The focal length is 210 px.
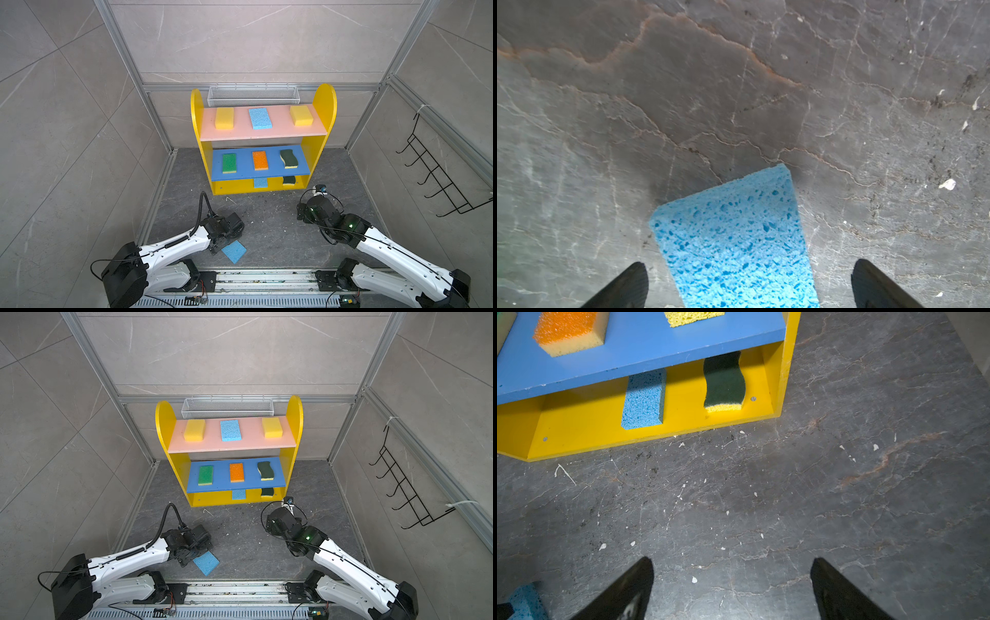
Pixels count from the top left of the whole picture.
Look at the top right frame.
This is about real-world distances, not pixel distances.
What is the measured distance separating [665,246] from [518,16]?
11.7 centimetres

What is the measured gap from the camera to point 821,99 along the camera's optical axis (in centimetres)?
12.0

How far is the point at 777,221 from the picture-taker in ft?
0.38

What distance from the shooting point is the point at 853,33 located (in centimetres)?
11.4

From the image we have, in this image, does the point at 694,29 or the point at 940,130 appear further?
the point at 940,130

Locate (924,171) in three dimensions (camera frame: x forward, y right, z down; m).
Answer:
(0.138, 0.122, 0.011)

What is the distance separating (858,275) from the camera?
0.293 feet

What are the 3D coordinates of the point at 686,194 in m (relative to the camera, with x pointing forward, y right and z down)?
(0.123, -0.032, 0.022)

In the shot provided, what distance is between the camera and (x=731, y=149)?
0.12 m

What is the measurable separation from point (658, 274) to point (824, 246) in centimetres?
10.9

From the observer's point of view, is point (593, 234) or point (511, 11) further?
point (593, 234)

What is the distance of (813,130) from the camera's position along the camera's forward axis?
0.12 metres

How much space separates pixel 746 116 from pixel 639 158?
6.1cm

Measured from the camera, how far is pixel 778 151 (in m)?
0.12

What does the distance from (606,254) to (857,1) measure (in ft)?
0.63

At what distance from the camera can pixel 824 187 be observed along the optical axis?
13.2 cm

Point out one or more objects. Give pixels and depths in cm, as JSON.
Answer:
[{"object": "sponge", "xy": [740, 257], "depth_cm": 11.7}]
